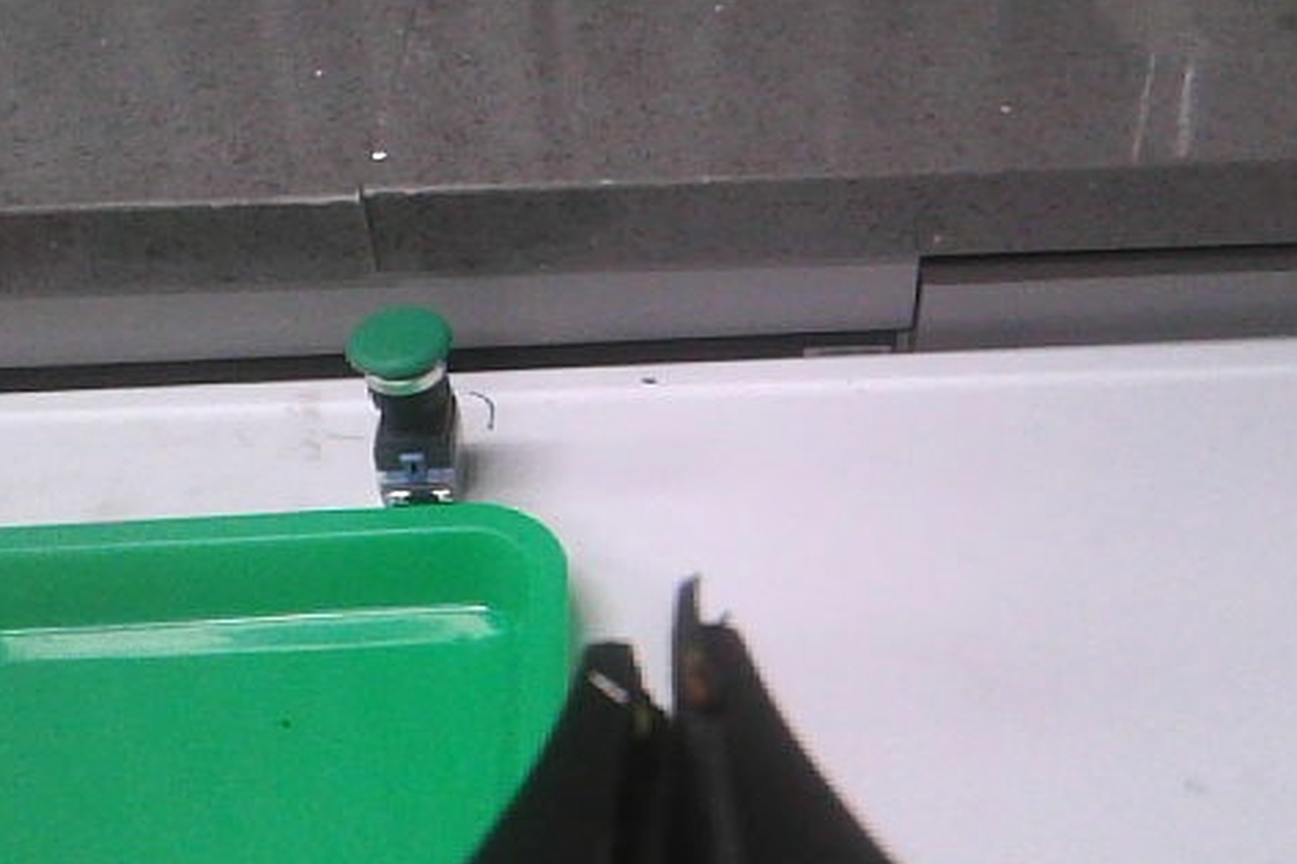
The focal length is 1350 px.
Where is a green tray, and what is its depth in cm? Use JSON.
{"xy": [157, 818], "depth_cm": 41.7}
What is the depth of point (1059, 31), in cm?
62.6
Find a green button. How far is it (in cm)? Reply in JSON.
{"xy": [409, 396], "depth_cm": 49.0}
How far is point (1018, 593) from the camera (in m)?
0.481
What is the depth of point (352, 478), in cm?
54.2
